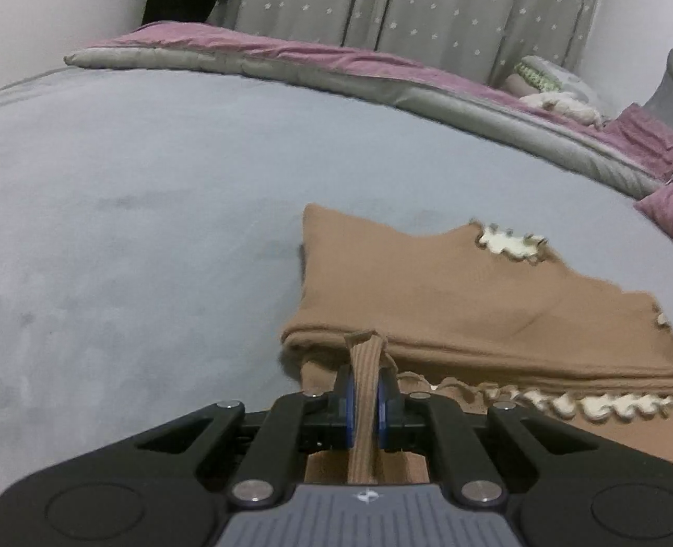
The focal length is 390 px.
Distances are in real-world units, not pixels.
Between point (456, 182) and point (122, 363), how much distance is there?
0.452 m

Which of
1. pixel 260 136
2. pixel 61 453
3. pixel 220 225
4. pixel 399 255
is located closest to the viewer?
pixel 61 453

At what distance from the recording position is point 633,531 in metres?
0.036

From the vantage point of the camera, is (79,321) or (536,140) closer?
(79,321)

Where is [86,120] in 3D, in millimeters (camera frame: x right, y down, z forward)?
(-375, -227, 460)

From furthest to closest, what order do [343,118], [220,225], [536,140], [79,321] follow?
[536,140], [343,118], [220,225], [79,321]

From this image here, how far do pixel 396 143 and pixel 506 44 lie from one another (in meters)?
1.941

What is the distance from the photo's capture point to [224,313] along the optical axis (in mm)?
218

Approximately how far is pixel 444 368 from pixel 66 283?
0.763 feet

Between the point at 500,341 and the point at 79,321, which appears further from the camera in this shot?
the point at 500,341

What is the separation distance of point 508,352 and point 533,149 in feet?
2.566

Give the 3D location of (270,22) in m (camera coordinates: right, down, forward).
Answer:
(-0.405, -1.428, 1.877)

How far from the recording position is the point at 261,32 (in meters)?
1.912

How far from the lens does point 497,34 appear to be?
1.804 metres

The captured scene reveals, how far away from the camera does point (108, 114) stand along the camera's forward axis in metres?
0.493

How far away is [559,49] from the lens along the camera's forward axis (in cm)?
184.6

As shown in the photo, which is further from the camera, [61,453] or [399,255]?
[399,255]

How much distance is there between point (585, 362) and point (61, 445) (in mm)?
302

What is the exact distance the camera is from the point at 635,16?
1279 millimetres

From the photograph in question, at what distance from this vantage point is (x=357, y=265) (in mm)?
231

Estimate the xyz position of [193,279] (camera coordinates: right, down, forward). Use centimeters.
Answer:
(-9.0, 0.3, 23.5)

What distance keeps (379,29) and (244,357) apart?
220.6cm

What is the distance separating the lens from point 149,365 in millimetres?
175
